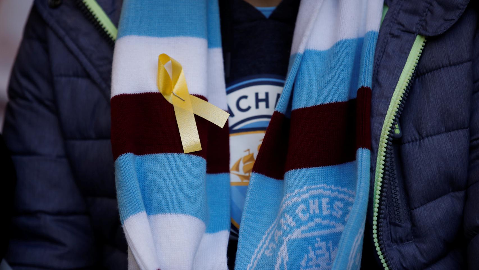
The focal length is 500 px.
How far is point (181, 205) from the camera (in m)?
0.469
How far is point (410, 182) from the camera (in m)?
0.462
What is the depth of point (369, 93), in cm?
46.0
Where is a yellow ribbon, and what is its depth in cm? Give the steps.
Pixel: (186, 104)
Opposite edges: (160, 55), (200, 149)
Size in pixels = √((200 − 160)² + (149 − 55)²) = 102 px
True size ≈ 10.0 cm
Depth = focal length × true size / size in pixels = 500 × 10.0 / 102 = 49.0 cm
